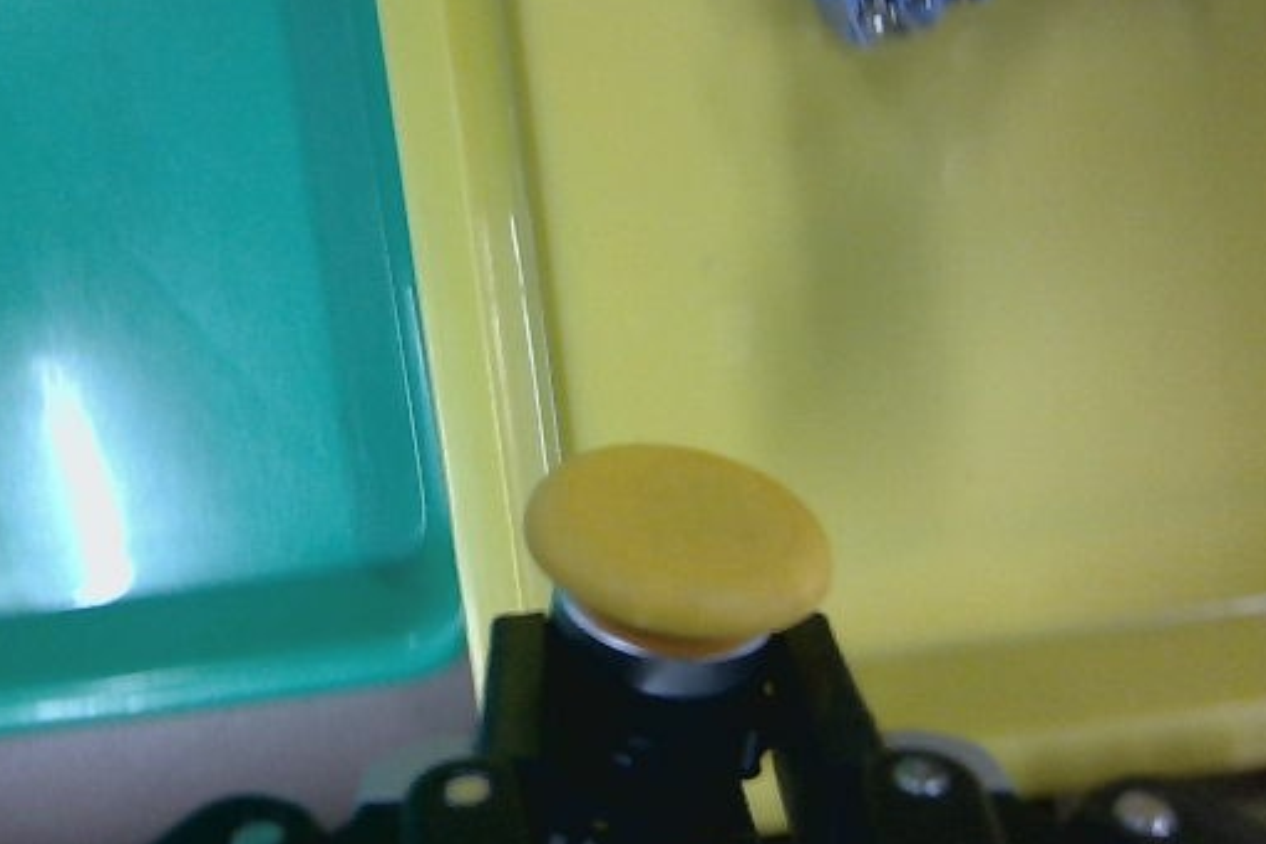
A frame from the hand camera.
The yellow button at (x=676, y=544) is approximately 4 centimetres in width.
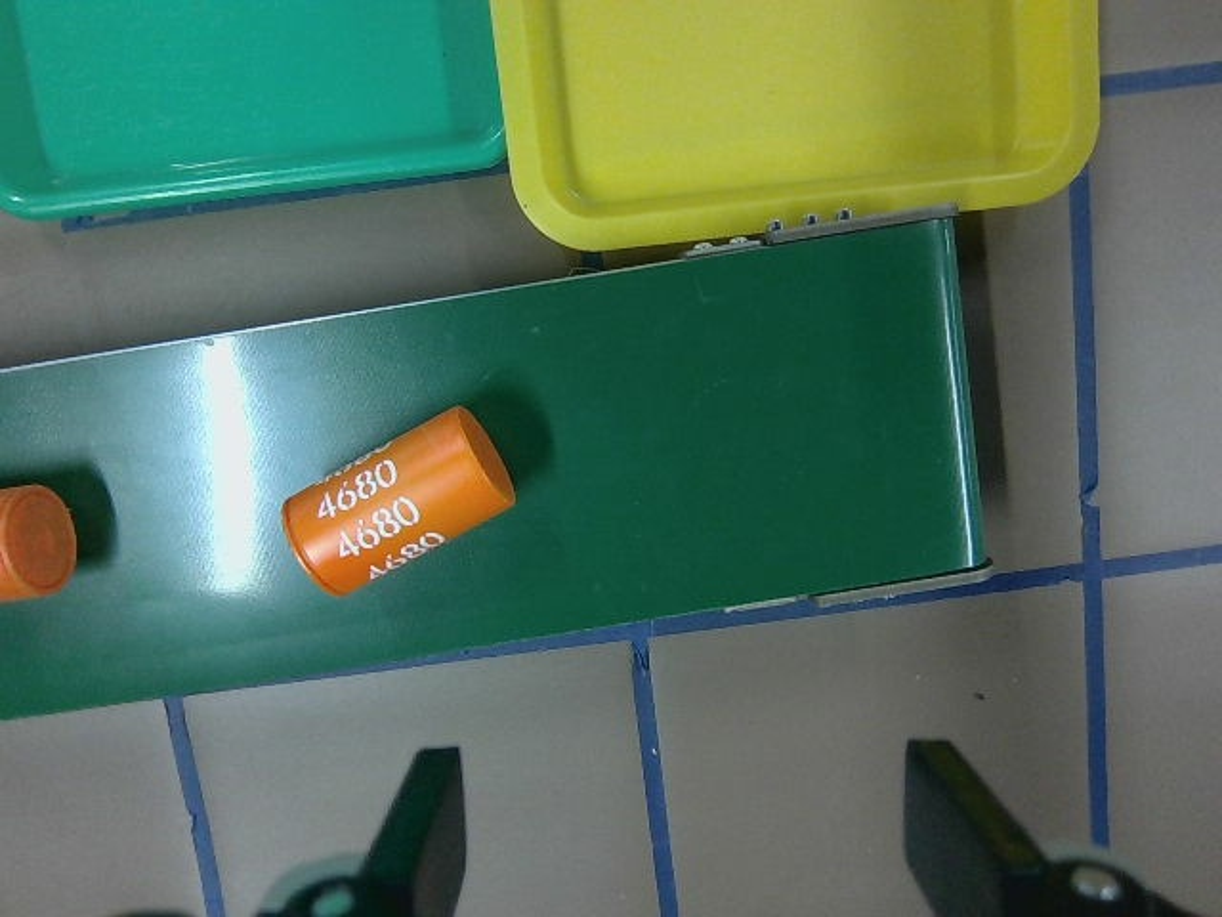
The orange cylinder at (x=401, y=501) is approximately 5 centimetres in width.
